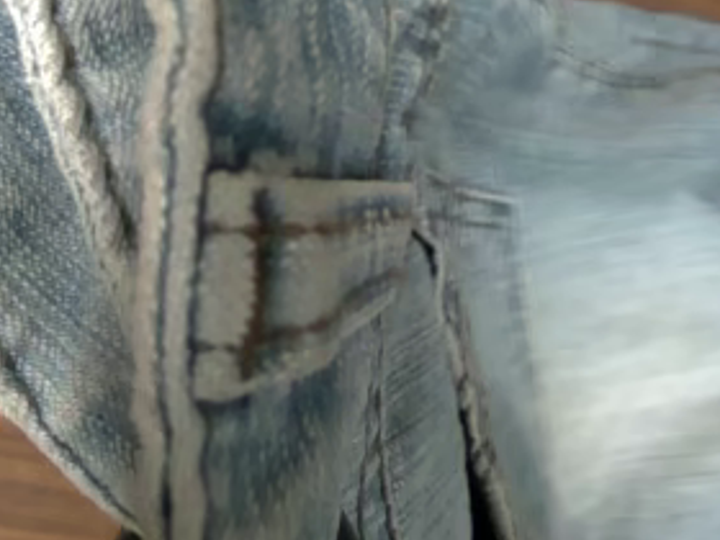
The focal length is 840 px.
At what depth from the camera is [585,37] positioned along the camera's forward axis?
11.02 inches

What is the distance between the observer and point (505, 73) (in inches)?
10.46

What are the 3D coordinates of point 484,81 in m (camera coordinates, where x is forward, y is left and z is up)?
(0.263, -0.038, 0.058)

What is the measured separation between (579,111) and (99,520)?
0.20m

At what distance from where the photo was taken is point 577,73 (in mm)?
279

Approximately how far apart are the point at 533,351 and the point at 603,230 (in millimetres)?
48

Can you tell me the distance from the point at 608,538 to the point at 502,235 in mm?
110

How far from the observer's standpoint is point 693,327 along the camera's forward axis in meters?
0.31

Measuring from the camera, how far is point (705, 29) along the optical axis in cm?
30.2

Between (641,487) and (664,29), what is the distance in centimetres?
15.6

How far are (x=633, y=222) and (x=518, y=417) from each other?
0.259 ft

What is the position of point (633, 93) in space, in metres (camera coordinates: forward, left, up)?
(0.291, -0.090, 0.059)

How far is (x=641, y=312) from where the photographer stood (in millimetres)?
302

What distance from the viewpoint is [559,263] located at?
286 millimetres

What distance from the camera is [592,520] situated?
29.3 centimetres

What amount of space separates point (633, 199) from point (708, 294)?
4.9cm

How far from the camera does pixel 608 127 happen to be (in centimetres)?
28.7

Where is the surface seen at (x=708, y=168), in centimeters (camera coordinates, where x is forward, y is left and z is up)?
(30.8, -12.0, 3.6)
